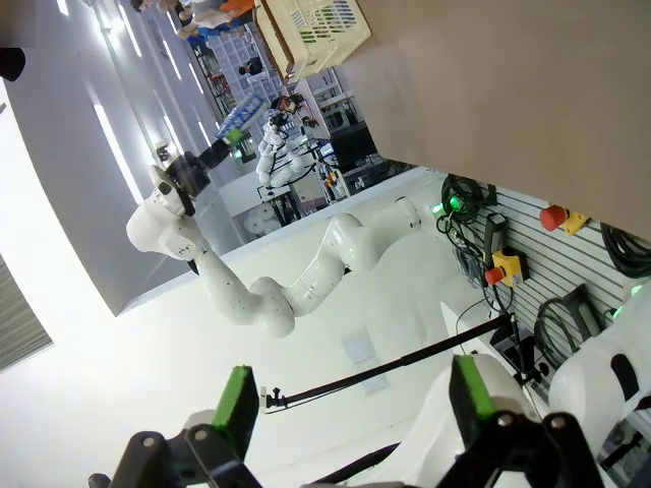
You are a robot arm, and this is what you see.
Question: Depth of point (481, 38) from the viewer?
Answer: 0.43 meters

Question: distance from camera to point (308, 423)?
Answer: 1.50 meters

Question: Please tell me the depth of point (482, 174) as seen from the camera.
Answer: 0.68 meters

